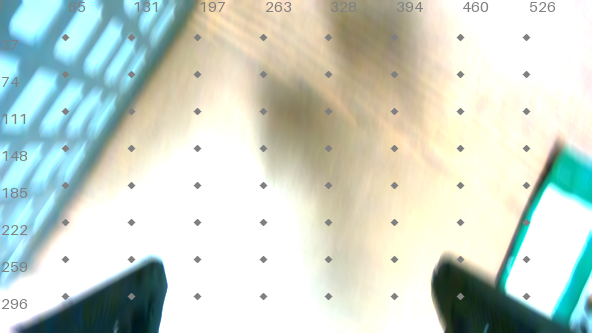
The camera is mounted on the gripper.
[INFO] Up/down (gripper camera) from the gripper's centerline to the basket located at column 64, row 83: up
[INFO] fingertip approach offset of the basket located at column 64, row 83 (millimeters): 70
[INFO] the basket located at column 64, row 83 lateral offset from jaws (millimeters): 108 left
